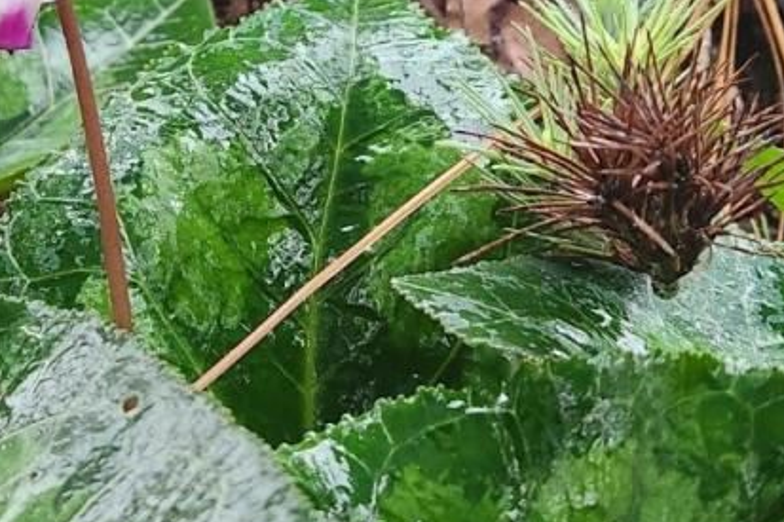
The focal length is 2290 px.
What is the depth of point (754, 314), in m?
0.24
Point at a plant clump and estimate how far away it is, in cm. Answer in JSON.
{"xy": [633, 86], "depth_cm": 23.8}
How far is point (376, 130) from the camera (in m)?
0.27
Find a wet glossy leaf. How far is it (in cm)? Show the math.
Location: (274, 200)
Endpoints: (48, 302), (490, 69)
Size in pixels = √((490 - 48)² + (302 - 69)²) = 500 px
True size ≈ 5.7 cm
Depth = focal length × true size / size in pixels = 2290 × 5.7 / 500 = 26.1 cm
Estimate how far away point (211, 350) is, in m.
0.26
